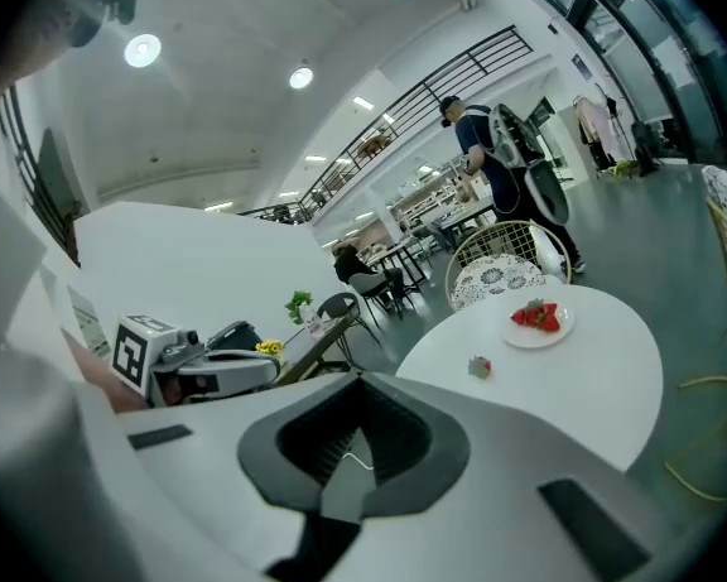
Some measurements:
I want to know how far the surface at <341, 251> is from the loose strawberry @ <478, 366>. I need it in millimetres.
2105
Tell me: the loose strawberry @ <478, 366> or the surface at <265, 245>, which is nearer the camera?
loose strawberry @ <478, 366>
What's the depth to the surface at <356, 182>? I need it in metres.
4.595
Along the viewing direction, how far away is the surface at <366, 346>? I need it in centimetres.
228.5
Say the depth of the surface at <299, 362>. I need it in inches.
39.3
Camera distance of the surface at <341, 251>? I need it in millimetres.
2255
